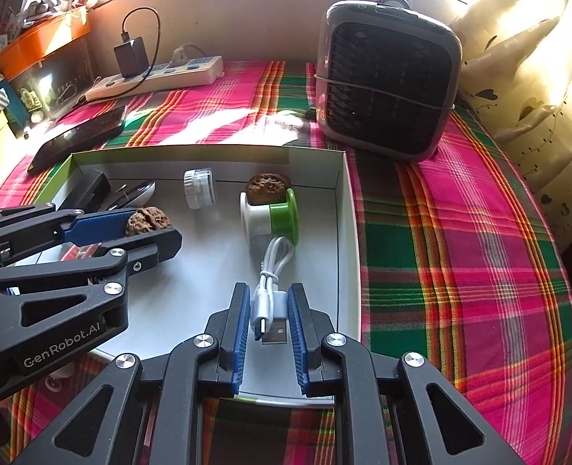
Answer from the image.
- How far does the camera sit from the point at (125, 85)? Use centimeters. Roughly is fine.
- 30 cm
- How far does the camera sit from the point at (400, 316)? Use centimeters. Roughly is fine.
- 14 cm
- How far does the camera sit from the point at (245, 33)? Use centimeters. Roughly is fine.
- 37 cm
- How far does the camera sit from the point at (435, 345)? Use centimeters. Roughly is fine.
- 12 cm
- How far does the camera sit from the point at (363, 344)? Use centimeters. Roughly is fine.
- 13 cm
